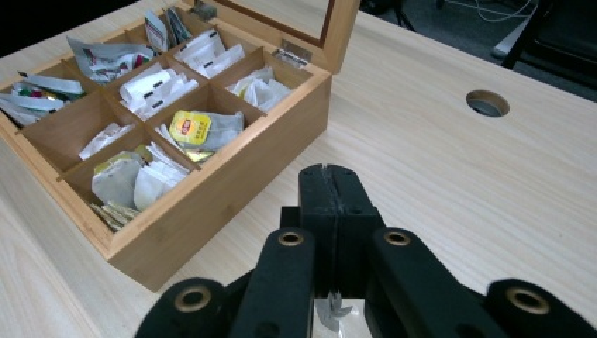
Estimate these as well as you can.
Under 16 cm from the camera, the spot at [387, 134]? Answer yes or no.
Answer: no
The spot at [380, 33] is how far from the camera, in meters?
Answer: Its depth is about 0.463 m.
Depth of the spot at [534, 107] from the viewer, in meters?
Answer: About 0.366 m from the camera.
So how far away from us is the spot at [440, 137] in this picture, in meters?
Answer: Roughly 0.338 m from the viewpoint.
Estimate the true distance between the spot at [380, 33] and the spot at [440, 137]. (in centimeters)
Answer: Somewhere around 21.4 cm.
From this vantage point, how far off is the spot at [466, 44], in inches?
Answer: 60.4 in, roughly.
